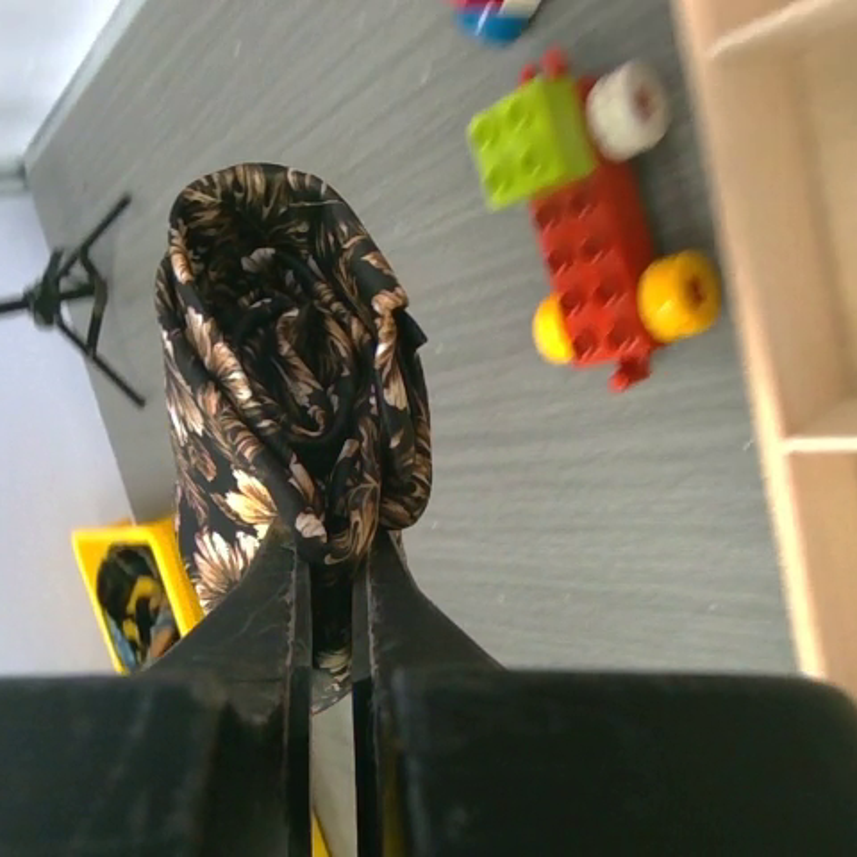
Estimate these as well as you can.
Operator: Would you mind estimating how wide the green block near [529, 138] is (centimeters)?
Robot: Probably around 3.8 cm.
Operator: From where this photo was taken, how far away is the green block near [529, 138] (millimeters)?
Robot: It's about 254 mm away.
